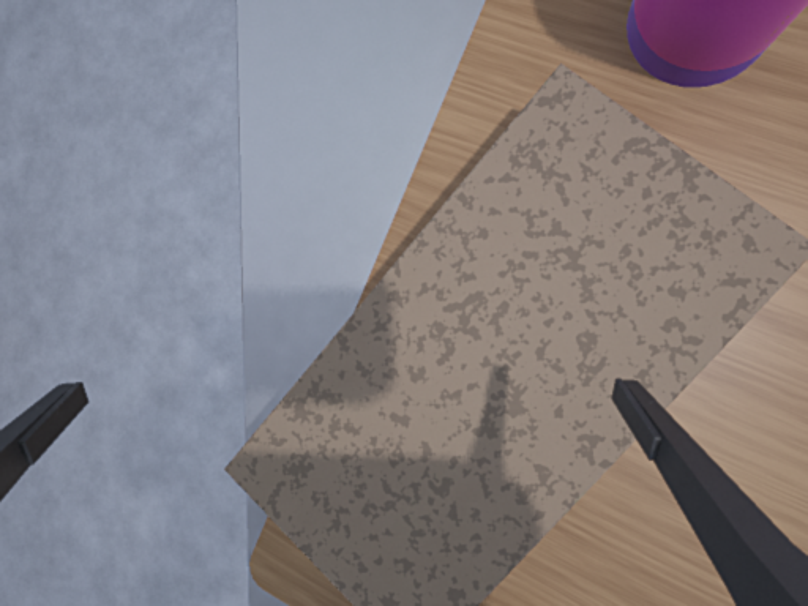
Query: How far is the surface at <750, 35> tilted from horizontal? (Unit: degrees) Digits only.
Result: 90
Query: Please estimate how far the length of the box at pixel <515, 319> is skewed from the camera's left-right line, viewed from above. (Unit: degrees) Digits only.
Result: 49
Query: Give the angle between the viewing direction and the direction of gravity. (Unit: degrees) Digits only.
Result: 12
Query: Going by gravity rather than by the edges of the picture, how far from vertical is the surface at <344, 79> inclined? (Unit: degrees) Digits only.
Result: 90
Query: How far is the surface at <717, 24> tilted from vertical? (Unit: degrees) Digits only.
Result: 0
